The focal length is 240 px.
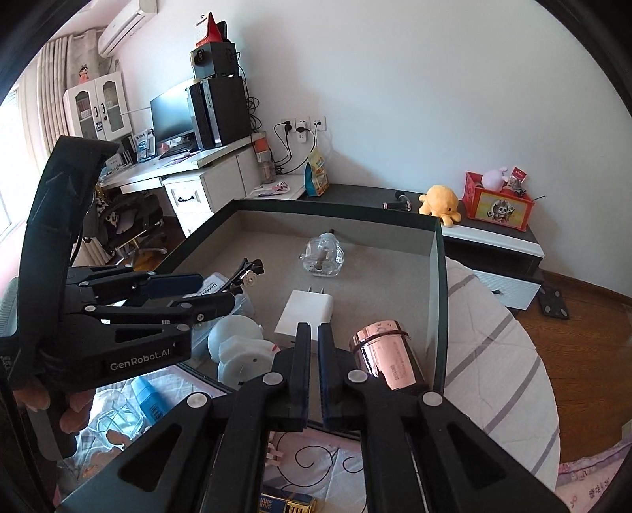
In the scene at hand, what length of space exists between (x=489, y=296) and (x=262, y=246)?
0.293 m

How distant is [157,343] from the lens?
0.296 ft

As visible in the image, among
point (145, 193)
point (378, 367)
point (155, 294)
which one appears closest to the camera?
point (378, 367)

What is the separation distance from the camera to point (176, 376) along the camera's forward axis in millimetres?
192

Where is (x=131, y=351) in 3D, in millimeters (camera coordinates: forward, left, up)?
(79, 77, -35)

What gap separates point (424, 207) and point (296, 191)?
1.956ft

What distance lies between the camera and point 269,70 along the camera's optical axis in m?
0.963

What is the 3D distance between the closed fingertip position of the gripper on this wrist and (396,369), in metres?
0.058

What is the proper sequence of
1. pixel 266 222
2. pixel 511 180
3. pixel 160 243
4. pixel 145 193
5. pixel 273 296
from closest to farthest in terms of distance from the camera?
pixel 273 296
pixel 266 222
pixel 511 180
pixel 145 193
pixel 160 243

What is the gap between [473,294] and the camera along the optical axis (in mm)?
223

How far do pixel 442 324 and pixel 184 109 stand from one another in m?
1.649

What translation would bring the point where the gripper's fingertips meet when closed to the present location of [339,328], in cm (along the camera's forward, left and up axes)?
(8.7, -2.4, -1.6)

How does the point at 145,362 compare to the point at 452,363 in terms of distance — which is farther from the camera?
the point at 452,363

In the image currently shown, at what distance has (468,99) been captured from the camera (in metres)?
0.731

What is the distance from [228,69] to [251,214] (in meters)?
1.139

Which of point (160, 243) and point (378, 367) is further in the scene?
point (160, 243)

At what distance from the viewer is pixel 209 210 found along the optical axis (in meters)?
1.022

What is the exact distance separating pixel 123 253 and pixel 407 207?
1957 millimetres

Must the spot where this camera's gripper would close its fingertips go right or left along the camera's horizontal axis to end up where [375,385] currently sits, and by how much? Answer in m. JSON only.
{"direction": "right", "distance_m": 0.020}

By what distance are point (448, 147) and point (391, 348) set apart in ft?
3.895

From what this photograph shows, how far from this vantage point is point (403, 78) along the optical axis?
798 mm

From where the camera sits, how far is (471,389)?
0.150 m

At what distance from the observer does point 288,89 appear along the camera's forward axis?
1018 mm

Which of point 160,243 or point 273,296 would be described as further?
point 160,243

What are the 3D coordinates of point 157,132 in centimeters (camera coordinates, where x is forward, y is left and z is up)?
(127.7, 110.8, 98.8)

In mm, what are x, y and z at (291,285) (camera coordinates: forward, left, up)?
(265, 22, -17)

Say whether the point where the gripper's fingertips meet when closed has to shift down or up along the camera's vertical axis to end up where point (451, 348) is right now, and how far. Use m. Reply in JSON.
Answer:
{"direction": "down", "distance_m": 0.033}
